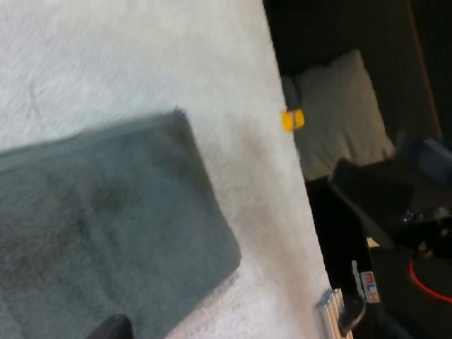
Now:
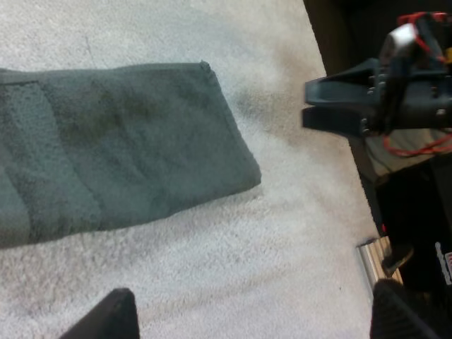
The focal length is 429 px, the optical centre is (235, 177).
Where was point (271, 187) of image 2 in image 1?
[244, 262]
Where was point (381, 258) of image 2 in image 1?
[337, 316]
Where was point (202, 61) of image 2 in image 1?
[177, 109]
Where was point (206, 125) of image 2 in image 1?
[184, 201]
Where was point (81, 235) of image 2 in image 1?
out of view
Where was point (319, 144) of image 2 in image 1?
[282, 190]
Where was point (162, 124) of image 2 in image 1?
[134, 215]
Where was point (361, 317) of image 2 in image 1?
out of view
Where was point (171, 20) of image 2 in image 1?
[139, 50]
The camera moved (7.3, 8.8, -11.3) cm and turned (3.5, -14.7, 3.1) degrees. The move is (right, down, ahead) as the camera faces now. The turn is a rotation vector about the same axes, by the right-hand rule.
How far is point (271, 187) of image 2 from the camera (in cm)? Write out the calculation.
Match in image 1: (244, 262)
Lens distortion: small
With the camera's turn undone = (244, 262) rotated by (-3.5, 14.7, -3.1) degrees = (364, 290)
Parallax in y = 290 - 187 = 103 px
Pixels from centre = 290 - 177 = 113 px
Depth = (focal length · move down - pixels from centre · move ahead) / parallax = (429 · 8.8 - 113 · (-11.3)) / 103 = (3775.2 - (-1276.9)) / 103 = 5052.1 / 103 = 49.0 cm
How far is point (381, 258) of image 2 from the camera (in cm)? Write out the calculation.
Match in image 1: (337, 316)
Lens distortion: small
With the camera's turn undone = (337, 316) rotated by (-3.5, 14.7, -3.1) degrees = (477, 353)
Parallax in x = 477 - 381 = 96 px
Pixels from centre = 477 - 235 = 242 px
Depth = (focal length · move right - pixels from centre · move ahead) / parallax = (429 · 7.3 - 242 · (-11.3)) / 96 = (3131.7 - (-2734.6)) / 96 = 5866.3 / 96 = 61.1 cm
